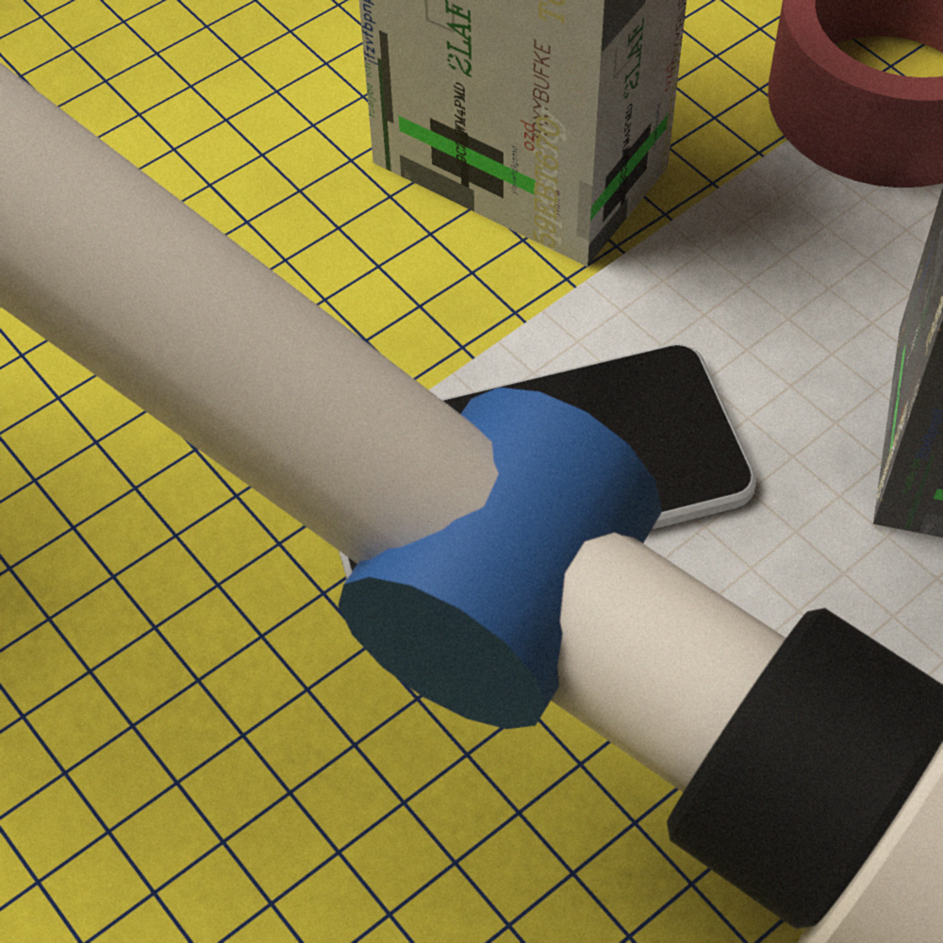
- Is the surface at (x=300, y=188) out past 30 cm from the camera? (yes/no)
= Yes
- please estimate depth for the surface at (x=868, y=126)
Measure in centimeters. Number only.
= 67.5
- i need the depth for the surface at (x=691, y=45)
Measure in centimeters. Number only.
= 74.9
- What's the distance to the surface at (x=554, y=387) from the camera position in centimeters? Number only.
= 63.5
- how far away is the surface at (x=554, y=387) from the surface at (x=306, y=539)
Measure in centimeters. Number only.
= 10.7
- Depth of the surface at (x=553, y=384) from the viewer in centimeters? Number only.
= 63.6
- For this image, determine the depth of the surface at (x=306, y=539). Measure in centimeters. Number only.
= 61.3
